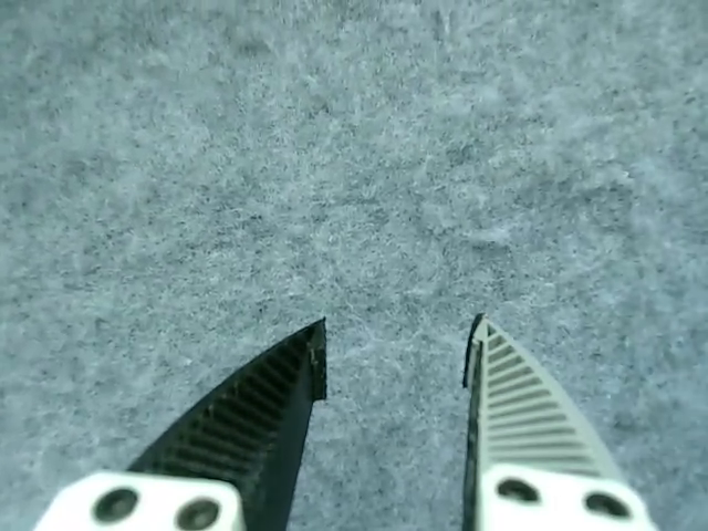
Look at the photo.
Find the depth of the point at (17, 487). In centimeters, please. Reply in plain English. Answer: Looking through the camera, the point at (17, 487) is about 15.3 centimeters away.
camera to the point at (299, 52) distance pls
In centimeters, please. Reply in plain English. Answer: The estimated depth of the point at (299, 52) from the camera is 15.3 centimeters.
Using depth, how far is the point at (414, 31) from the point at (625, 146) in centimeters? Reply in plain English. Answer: The segment joining the point at (414, 31) and the point at (625, 146) has a length of 7.3 centimeters.
